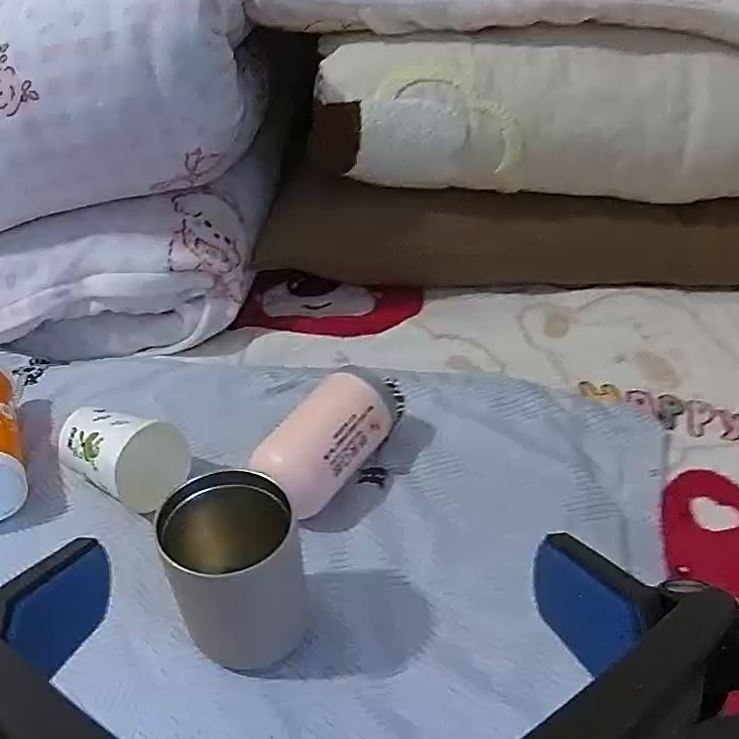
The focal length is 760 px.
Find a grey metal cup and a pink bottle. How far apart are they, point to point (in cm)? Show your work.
Grey metal cup: at (226, 534), depth ≈ 41.1 cm
Pink bottle: at (344, 421), depth ≈ 51.4 cm
Difference across the image ≈ 8.9 cm
Depth difference = 51.4 - 41.1 = 10.3 cm
Total distance = √(difference across the image² + depth difference²) = √(8.9² + 10.3²) = 13.6 cm
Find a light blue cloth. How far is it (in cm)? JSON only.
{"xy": [427, 648], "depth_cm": 42.9}
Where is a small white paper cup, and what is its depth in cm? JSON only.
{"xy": [130, 458], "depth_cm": 49.8}
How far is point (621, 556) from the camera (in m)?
0.47
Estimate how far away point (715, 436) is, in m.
0.57
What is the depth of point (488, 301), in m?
0.74
